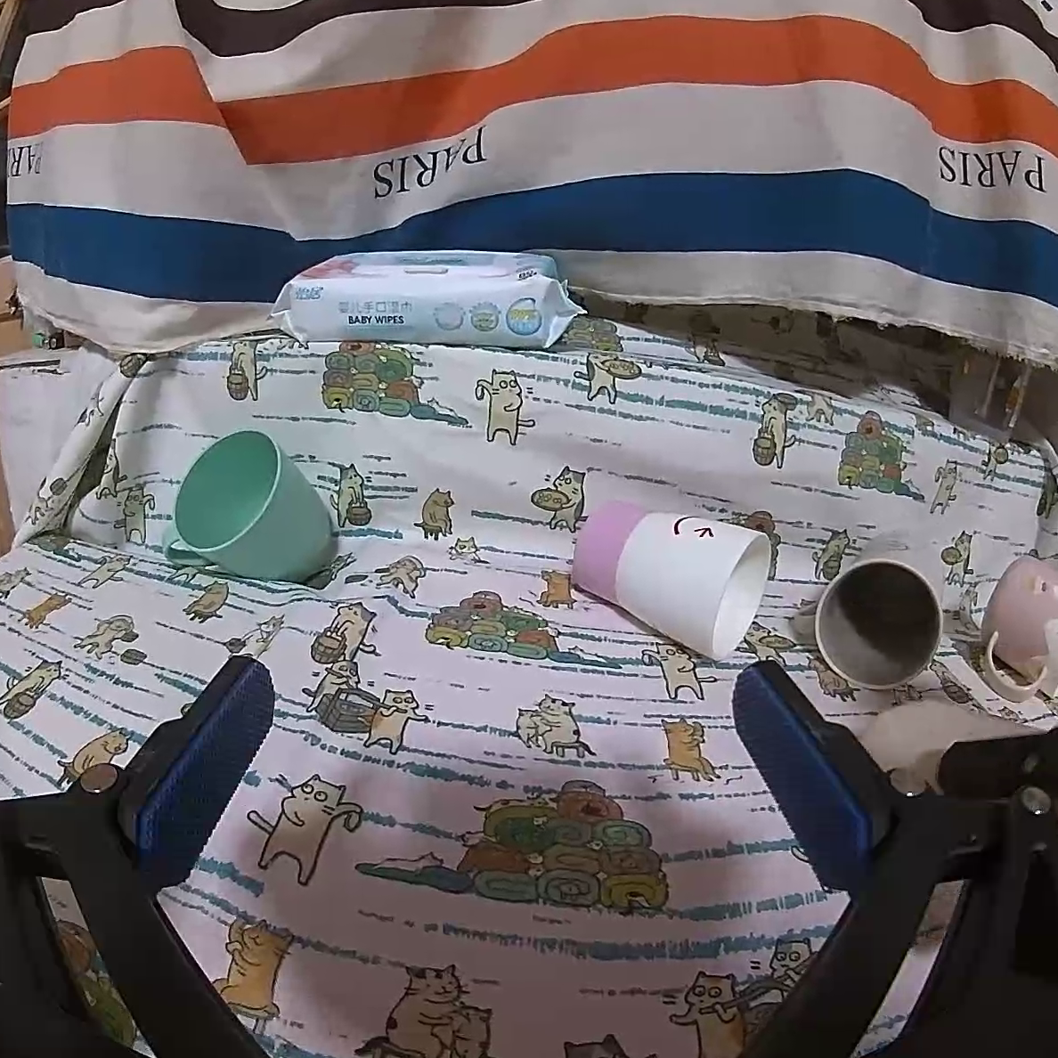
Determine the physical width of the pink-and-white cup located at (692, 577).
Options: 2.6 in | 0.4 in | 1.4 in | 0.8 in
2.6 in
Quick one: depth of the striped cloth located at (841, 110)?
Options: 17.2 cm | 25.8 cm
25.8 cm
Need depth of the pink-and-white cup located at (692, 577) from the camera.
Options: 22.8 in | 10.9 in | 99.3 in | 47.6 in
10.9 in
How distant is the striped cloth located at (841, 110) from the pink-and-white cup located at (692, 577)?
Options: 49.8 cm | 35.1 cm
35.1 cm
